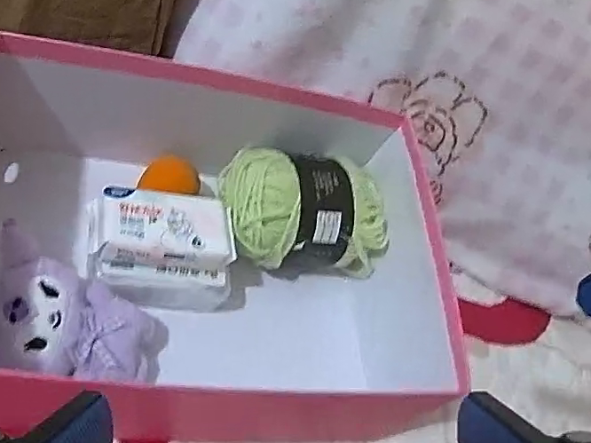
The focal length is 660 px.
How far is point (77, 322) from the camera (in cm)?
36.4
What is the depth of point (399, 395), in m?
0.346
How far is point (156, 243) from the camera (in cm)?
39.0
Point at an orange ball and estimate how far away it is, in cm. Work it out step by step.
Pixel: (169, 175)
Edge pixels: (143, 171), (200, 177)
Span in the image = sqrt((200 - 143)^2 + (177 - 171)^2) = 57 px
Real span: about 3.9 cm
Distance from the camera = focal length * real span / span in the image = 660 * 3.9 / 57 = 45.2 cm
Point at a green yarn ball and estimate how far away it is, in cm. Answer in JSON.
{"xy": [303, 212], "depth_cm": 43.3}
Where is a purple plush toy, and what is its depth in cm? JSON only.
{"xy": [67, 321], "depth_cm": 36.0}
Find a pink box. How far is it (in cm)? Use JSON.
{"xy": [200, 406], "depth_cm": 32.4}
